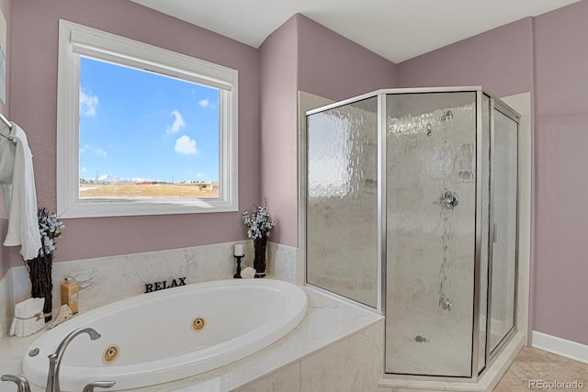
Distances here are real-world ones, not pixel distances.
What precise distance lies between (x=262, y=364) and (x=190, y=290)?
94cm

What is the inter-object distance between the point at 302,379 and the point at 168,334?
98cm

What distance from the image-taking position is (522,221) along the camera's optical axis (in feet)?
6.98

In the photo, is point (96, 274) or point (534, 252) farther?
point (534, 252)

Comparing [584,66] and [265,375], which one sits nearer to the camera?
[265,375]

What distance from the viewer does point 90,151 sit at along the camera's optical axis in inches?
72.1

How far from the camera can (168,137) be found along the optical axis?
2.13 meters

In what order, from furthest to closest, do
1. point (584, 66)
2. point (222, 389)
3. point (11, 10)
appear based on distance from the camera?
point (584, 66) > point (11, 10) > point (222, 389)

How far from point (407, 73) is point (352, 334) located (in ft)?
8.27

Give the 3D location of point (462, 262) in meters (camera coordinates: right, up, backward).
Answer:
(0.97, -0.38, -1.64)

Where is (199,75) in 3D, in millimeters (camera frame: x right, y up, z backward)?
(-718, 918, -2176)

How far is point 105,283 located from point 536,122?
3.14 metres

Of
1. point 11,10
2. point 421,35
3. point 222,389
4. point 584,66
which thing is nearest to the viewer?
point 222,389

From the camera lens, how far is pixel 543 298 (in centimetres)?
206

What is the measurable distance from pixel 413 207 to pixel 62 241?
2084 millimetres

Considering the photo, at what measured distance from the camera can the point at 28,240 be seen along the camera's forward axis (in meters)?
1.29

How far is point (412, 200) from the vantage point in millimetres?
1714

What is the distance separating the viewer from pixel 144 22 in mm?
1933

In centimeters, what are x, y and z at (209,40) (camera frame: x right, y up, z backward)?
(-65, 120, -221)

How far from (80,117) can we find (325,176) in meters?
1.62

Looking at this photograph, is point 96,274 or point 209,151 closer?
point 96,274

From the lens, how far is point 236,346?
1.20 m

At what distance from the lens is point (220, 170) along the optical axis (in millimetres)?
2354
